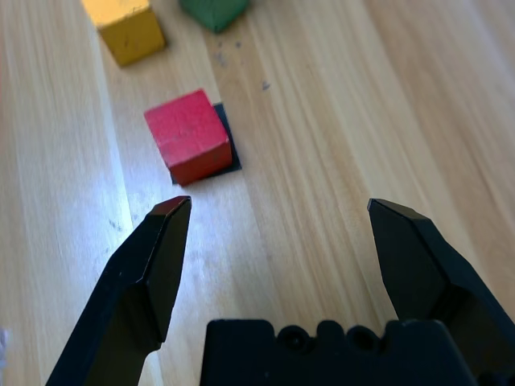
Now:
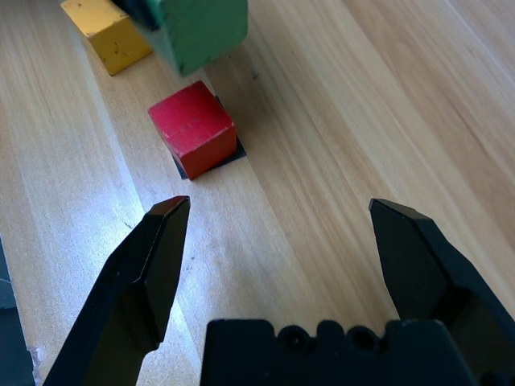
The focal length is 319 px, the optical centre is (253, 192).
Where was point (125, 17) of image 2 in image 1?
[138, 9]
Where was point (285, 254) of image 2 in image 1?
[262, 278]
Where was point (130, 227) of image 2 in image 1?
[114, 225]
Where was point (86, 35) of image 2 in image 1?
[96, 25]
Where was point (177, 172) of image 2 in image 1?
[168, 177]
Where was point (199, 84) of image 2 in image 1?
[200, 93]
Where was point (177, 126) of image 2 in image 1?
[171, 134]
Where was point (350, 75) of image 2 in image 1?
[363, 98]
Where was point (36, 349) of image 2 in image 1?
[5, 333]
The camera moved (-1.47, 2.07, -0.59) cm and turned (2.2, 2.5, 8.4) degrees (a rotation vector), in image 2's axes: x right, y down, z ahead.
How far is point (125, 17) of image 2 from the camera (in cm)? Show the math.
In image 1: (138, 9)
Lens distortion: small
Corrected for the turn = (138, 9) rotated by (-2.2, -2.5, -8.4) degrees = (100, 41)
Parallax in x = 100 - 125 = -25 px
Pixels from centre = 100 - 253 = -153 px
Depth = (focal length * move right - pixels from centre * move ahead) / parallax = (319 * (-1.47) - (-153) * (-0.59)) / (-25) = (-468.93 - 90.27) / (-25) = -559.2 / (-25) = 22.4 cm
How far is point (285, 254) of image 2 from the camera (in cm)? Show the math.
In image 1: (262, 278)
Lens distortion: small
Corrected for the turn = (262, 278) rotated by (-2.2, -2.5, -8.4) degrees = (262, 290)
Parallax in y = 290 - 254 = 36 px
Pixels from centre = 290 - 192 = 98 px
Depth = (focal length * move down - pixels from centre * move ahead) / parallax = (319 * 2.07 - 98 * (-0.59)) / 36 = (660.33 - (-57.82)) / 36 = 718.15 / 36 = 19.9 cm
